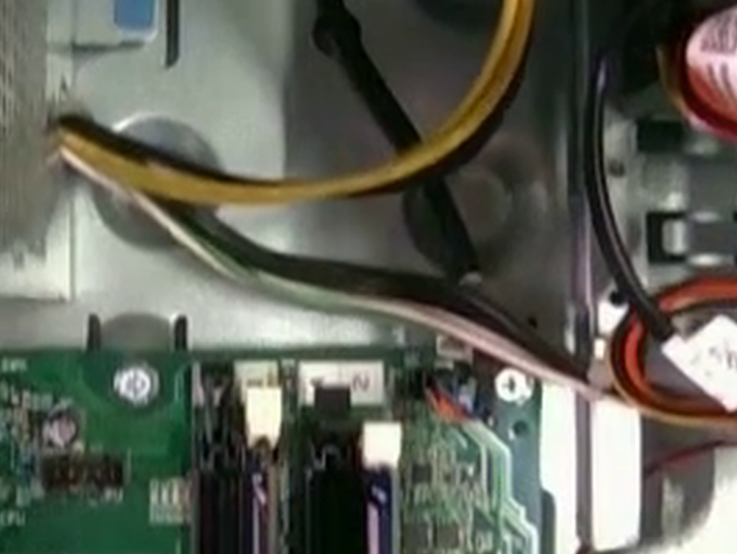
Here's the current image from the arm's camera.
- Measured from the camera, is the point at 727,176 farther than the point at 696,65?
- Yes
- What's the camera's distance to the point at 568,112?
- Around 236 millimetres
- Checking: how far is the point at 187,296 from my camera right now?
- Around 221 millimetres
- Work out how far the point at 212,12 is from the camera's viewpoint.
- Around 224 millimetres
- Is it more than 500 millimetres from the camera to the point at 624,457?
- No
